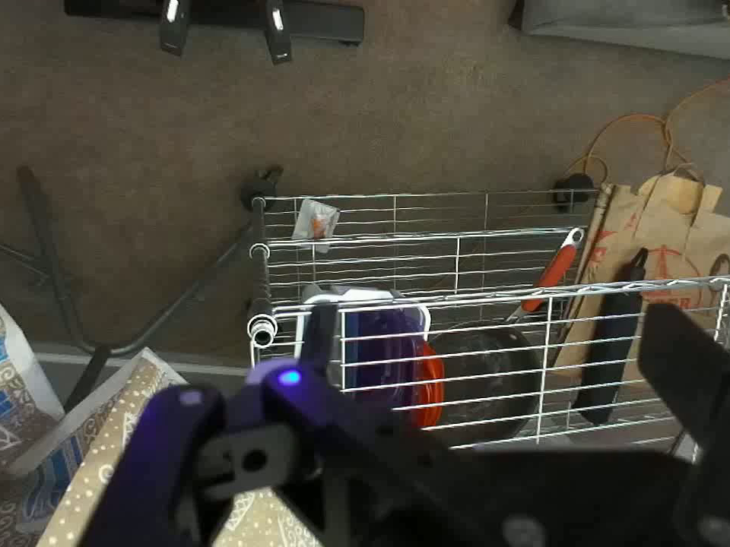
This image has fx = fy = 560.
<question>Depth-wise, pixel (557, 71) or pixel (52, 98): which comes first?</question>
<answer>pixel (52, 98)</answer>
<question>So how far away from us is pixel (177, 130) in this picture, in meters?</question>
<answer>1.43</answer>
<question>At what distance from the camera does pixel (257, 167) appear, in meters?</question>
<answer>1.50</answer>
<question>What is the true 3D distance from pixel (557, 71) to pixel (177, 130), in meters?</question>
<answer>1.06</answer>
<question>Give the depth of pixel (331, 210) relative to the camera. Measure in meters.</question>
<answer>1.36</answer>
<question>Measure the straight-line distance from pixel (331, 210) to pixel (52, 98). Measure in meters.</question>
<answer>0.71</answer>
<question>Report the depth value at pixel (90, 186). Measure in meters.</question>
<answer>1.43</answer>
